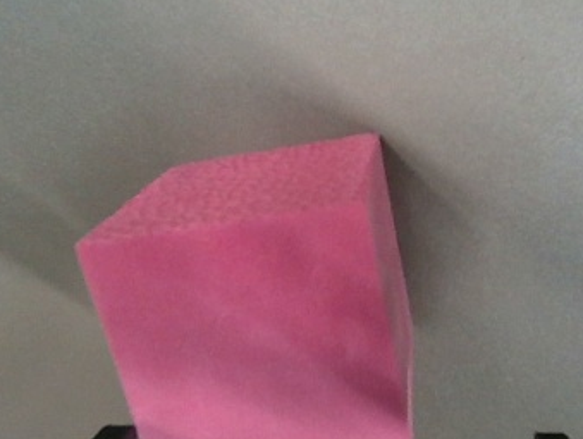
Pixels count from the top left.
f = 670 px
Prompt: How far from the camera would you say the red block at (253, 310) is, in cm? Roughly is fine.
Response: 14 cm.

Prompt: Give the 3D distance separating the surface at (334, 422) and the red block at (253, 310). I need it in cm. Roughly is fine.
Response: 3 cm.

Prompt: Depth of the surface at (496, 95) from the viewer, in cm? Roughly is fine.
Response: 17 cm.

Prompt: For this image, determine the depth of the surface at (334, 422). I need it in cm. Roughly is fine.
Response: 14 cm.

